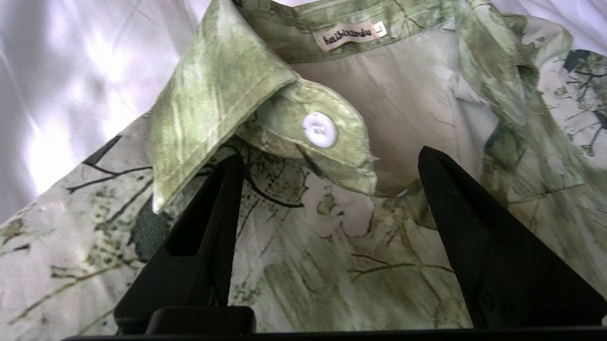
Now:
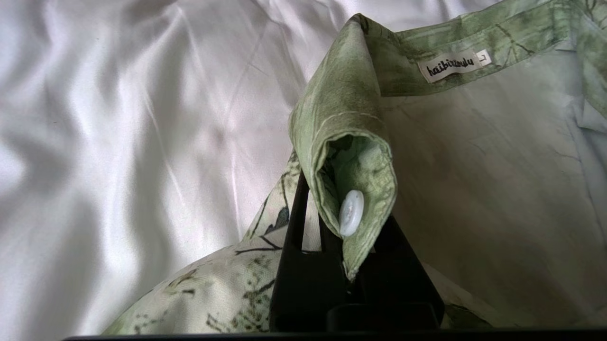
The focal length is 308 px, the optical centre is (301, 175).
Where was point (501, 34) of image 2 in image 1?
[396, 8]
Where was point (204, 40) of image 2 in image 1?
out of view
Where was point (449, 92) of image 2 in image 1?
[346, 59]
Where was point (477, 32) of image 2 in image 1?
[376, 5]
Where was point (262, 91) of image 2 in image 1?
[151, 40]
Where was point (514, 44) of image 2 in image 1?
[407, 18]
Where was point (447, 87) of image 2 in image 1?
[344, 55]
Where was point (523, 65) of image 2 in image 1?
[415, 39]
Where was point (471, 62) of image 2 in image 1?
[369, 33]
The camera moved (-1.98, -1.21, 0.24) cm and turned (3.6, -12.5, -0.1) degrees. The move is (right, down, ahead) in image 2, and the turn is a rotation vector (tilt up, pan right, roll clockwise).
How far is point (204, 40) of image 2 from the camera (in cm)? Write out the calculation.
Match in image 1: out of view, so can't triangulate
Depth ≈ 18.7 cm
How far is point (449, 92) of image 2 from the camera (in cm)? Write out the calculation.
Match in image 1: (346, 59)
Lens distortion: small
With the camera's turn undone = (346, 59) rotated by (-3.6, 12.5, 0.1) degrees = (416, 75)
Shift in x = 416 - 449 = -33 px
Pixels from centre = 416 - 301 = 115 px
Depth = (focal length × move right - pixels from centre × move ahead) / shift = (308 × (-1.98) - 115 × 0.24) / (-33) = (-609.84 - 27.6) / (-33) = -637.44 / (-33) = 19.3 cm
